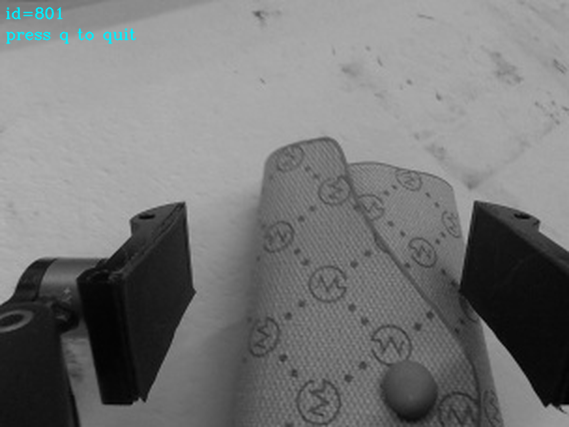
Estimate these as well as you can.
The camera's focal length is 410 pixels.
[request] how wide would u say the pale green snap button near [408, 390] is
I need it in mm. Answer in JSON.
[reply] {"estimate_mm": 13}
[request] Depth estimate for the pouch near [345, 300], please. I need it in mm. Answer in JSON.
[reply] {"estimate_mm": 100}
